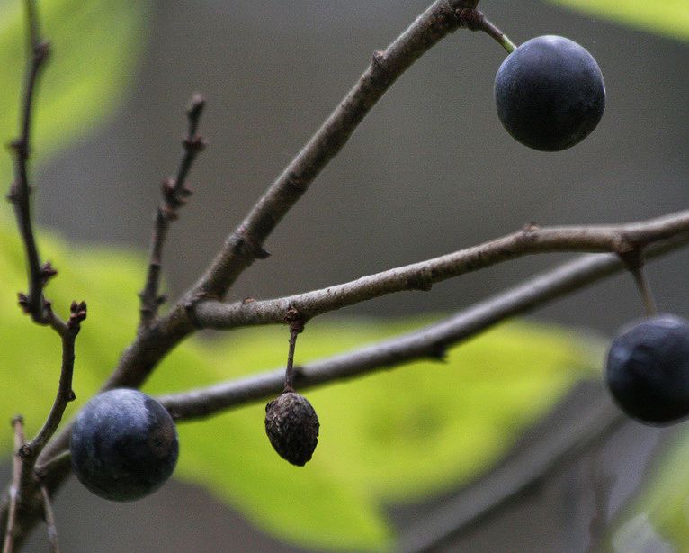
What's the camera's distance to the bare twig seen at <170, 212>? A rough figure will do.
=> 0.18 m
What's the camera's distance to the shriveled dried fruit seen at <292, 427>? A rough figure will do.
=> 0.15 m
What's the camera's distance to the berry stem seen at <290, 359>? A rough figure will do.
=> 0.15 m
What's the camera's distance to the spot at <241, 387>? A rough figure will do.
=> 0.20 m
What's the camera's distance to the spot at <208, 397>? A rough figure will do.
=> 0.19 m
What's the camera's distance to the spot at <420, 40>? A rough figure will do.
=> 0.16 m
